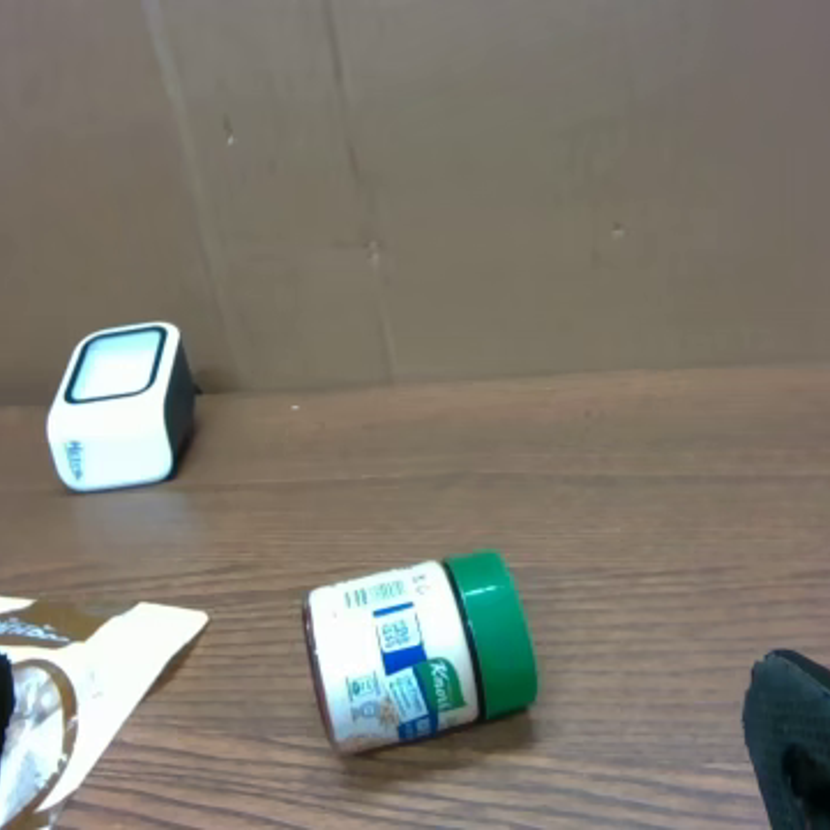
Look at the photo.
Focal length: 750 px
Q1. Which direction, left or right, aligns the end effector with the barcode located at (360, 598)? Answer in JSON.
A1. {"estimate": "left"}

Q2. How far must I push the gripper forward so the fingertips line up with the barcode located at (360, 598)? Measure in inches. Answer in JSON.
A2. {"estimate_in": 6.6}

